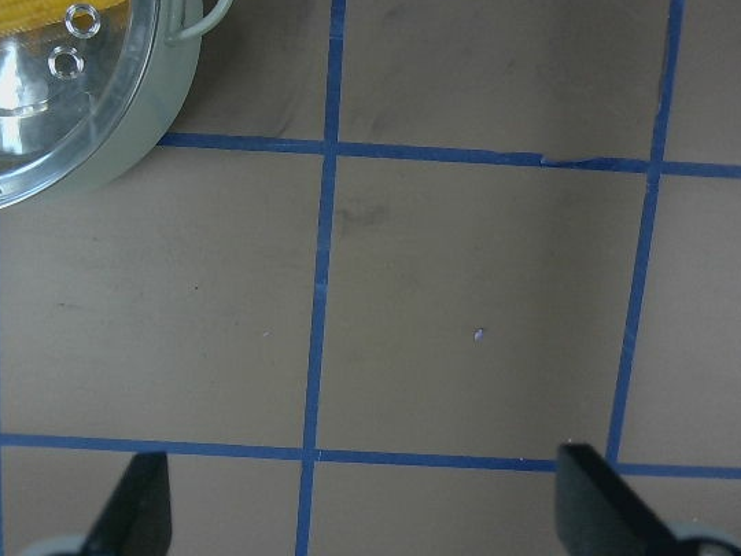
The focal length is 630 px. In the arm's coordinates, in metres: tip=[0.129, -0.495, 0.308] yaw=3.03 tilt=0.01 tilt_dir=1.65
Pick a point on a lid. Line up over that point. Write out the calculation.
Lid: at (18, 131)
Spot straight below the gripper: (327, 262)
Gap right in the image ≈ -0.190 m
Gap up in the image ≈ 0.097 m
Image right, in the arm's axes = (cos(yaw), sin(yaw)) = (cos(3.03), sin(3.03)) = (-0.994, 0.111)
Image up, in the arm's axes = (-sin(yaw), cos(yaw)) = (-0.111, -0.994)
Move = gap right × image right + gap up × image up = -0.190 × (-0.994, 0.111) + 0.097 × (-0.111, -0.994) = (0.178, -0.118) m
Goal = tip + move = (0.129, -0.495) + (0.178, -0.118) = (0.307, -0.613) m
Distance to move = √(0.178² + (-0.118)²) = 0.214 m
Lined up already (within 0.02 m)? 0.214 ≥ 0.02, so no
